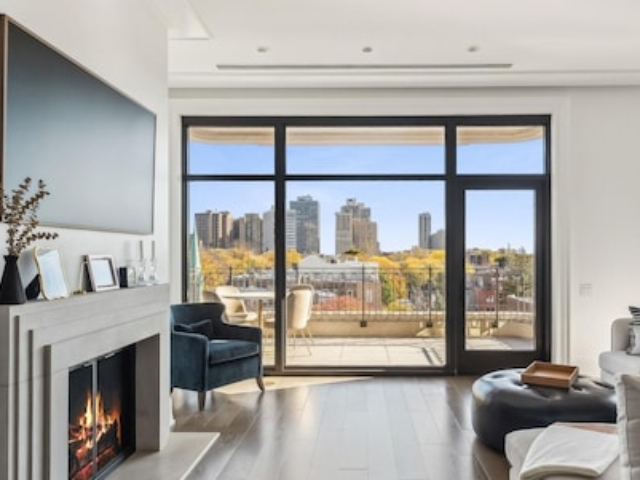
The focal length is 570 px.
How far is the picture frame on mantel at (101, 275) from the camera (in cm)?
289.4
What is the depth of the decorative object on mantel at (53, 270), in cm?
240.3
